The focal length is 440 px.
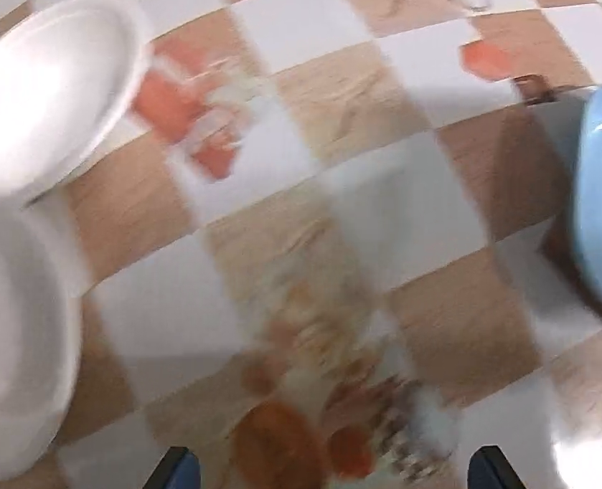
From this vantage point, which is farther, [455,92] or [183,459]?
[455,92]

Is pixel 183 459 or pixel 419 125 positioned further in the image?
pixel 419 125

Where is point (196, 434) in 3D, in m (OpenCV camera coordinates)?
(-0.051, 0.087, 0.189)

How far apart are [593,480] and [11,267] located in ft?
1.120

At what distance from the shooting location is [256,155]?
21.7 centimetres

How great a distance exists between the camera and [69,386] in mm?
157

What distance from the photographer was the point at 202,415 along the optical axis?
191 millimetres

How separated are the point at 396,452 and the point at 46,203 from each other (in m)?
0.226

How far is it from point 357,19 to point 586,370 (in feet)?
0.759

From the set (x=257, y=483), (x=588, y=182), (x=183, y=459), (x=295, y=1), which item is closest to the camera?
(x=183, y=459)

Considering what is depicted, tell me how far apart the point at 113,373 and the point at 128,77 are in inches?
5.52

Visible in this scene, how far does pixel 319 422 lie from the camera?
0.188 m

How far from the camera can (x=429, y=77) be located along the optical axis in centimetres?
22.4

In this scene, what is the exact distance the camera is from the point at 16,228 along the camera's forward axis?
0.176m

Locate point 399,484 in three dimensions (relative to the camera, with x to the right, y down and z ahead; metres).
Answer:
(0.045, 0.110, 0.179)

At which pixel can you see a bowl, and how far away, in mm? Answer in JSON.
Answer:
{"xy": [38, 92], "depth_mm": 232}

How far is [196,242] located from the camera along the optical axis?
0.686ft

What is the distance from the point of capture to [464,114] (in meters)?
0.219
